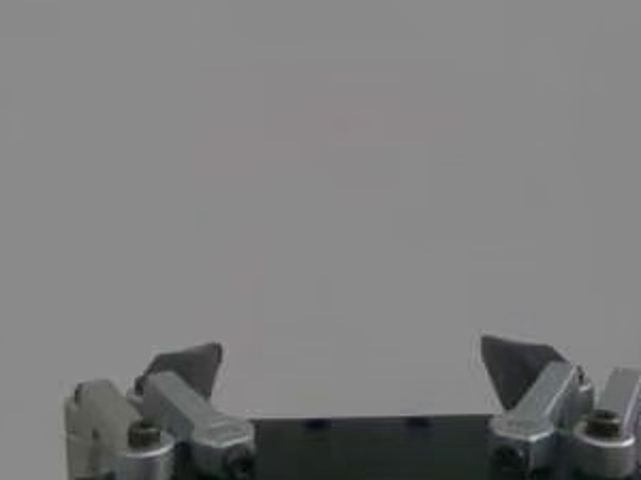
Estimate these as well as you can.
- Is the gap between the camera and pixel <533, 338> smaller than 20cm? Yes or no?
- no
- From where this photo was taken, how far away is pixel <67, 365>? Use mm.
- about 500mm
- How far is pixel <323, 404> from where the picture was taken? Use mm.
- about 489mm
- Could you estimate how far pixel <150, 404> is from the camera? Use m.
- about 0.171m
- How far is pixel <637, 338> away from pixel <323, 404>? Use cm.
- about 22.0cm
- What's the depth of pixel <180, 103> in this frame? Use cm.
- about 49.5cm
